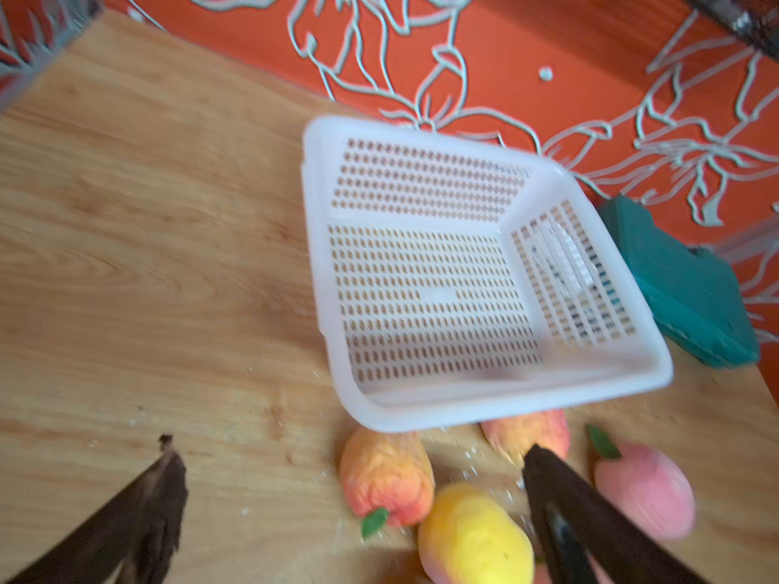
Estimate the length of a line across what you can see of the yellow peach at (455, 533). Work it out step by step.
Real size: about 7.7 cm
Edge pixels: (416, 533), (525, 533)
Size in pixels = 525 - 416 = 109 px
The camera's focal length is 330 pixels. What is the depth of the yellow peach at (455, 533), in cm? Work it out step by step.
Distance from the camera = focal length * real size / size in pixels = 330 * 7.7 / 109 = 23.3 cm
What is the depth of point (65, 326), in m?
0.260
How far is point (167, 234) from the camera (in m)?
0.321
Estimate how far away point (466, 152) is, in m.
0.361
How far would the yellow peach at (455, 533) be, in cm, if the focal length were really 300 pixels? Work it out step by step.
Distance from the camera = focal length * real size / size in pixels = 300 * 7.7 / 109 = 21.2 cm
